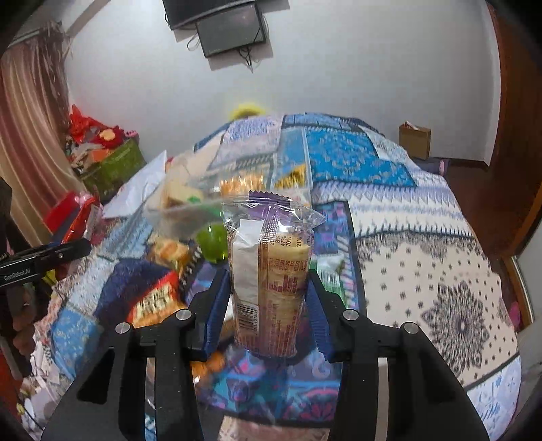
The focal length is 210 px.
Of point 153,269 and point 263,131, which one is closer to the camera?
point 153,269

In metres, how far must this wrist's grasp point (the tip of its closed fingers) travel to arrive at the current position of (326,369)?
0.098

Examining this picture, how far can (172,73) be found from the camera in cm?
107.3

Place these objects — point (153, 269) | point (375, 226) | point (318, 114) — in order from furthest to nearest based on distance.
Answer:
1. point (318, 114)
2. point (153, 269)
3. point (375, 226)

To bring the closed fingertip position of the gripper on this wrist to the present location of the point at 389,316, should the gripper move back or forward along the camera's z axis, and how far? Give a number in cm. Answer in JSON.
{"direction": "forward", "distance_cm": 2.3}

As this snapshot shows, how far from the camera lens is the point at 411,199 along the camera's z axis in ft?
0.888

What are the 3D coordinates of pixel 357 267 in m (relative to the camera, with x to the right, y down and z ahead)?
(0.102, 0.047, 0.213)

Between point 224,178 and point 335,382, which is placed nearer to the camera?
point 335,382

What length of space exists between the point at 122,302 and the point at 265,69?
136.0cm

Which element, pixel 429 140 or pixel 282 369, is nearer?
pixel 282 369

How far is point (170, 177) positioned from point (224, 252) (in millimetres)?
201

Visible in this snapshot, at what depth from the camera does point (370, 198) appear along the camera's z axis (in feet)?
0.932

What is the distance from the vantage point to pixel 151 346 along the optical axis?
60 mm

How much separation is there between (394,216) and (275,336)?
0.753 ft

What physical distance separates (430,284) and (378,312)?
6.7 centimetres

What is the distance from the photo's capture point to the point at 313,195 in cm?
31.9

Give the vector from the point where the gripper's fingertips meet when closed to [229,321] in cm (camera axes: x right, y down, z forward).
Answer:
(-3.2, 4.8, 3.9)

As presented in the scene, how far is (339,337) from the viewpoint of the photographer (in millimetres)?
65

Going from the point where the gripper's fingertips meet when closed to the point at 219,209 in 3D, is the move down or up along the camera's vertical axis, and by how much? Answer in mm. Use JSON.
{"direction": "up", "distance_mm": 56}

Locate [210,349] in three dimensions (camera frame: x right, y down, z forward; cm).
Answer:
(-2.0, 4.6, 6.5)

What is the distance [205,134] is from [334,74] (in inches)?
39.50

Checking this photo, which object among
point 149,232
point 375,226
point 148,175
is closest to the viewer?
point 375,226

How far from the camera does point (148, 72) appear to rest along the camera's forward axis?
1.052m

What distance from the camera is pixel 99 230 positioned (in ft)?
2.654

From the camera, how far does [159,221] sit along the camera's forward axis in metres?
0.297

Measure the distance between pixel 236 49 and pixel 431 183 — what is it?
126.6cm

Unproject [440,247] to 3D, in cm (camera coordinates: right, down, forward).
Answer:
(22.4, 2.9, 19.6)
